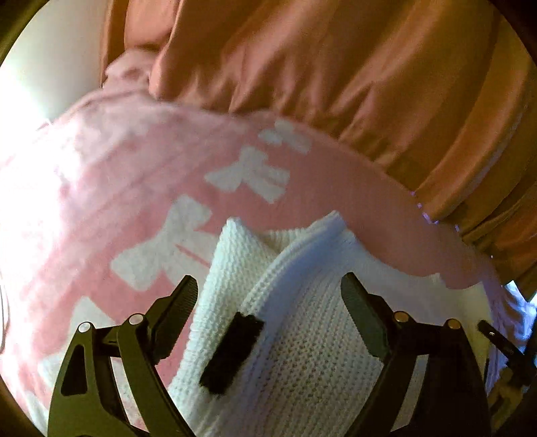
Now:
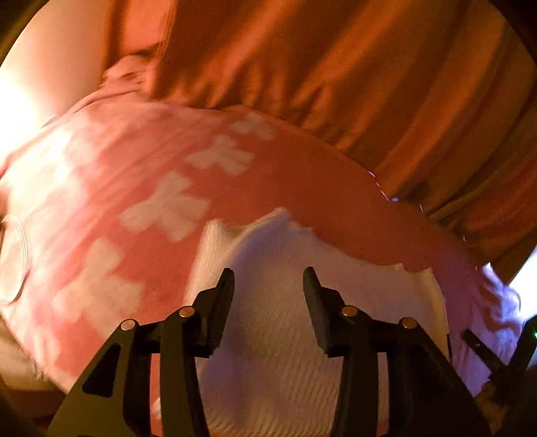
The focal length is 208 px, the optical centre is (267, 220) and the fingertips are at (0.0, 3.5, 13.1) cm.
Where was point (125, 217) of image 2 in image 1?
[118, 264]
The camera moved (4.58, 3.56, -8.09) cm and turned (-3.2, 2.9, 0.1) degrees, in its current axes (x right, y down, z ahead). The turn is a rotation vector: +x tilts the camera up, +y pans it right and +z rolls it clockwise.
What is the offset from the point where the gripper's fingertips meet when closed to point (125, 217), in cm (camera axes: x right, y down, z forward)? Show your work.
Match in image 1: (118, 264)
Lens distortion: too large to triangulate
Depth ≈ 21.8 cm
Right of the camera ≈ -18.0 cm
Down from the camera ≈ -0.5 cm
From the fingertips = (right, down, depth) − fingertips = (-18.0, -0.5, 21.8) − (0.0, 3.5, 13.1) = (-18.0, -4.0, 8.7) cm
Between the fingers? no
